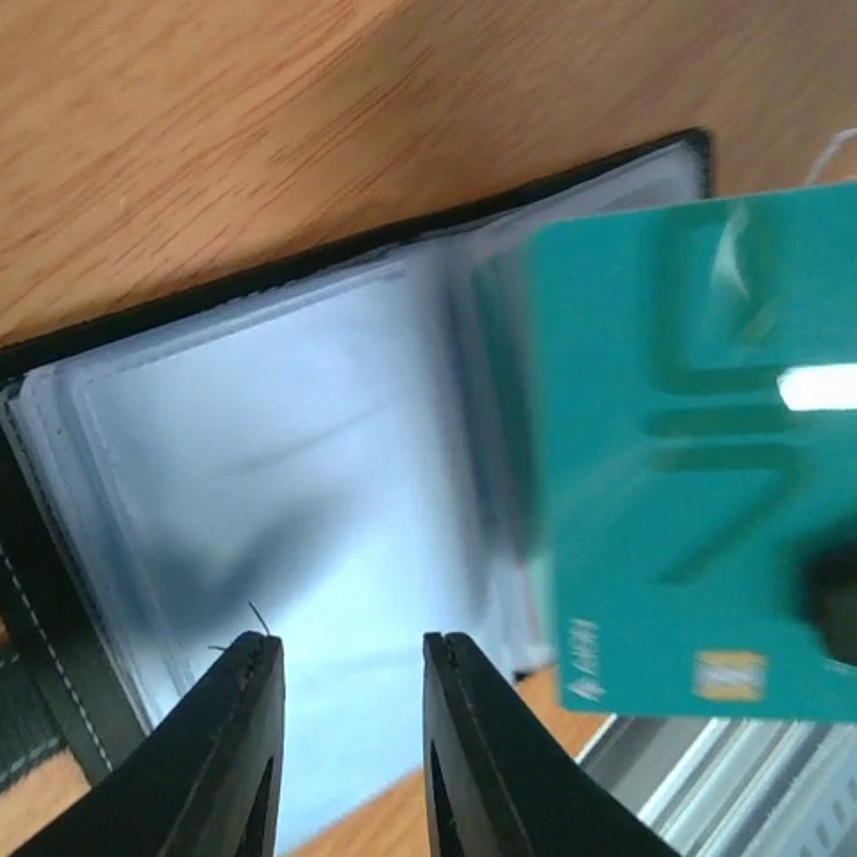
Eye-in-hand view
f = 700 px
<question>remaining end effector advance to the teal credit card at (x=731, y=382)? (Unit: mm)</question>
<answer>9 millimetres</answer>
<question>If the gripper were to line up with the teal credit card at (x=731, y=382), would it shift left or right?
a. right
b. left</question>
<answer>a.</answer>
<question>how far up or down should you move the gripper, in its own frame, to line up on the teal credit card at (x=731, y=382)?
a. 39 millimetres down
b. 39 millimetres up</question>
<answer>b.</answer>
